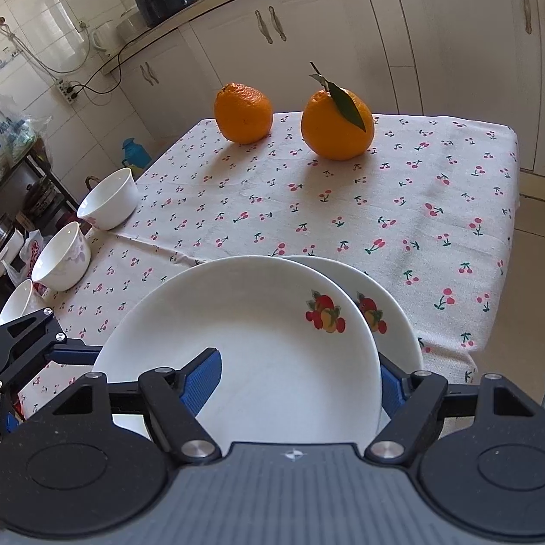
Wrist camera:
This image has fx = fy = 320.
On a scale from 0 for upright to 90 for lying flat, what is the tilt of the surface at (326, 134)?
7°.

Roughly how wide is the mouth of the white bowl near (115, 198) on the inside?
0.101 m.

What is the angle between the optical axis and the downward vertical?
44°.

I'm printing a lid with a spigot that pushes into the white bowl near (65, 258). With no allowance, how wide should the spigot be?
0.105 m.

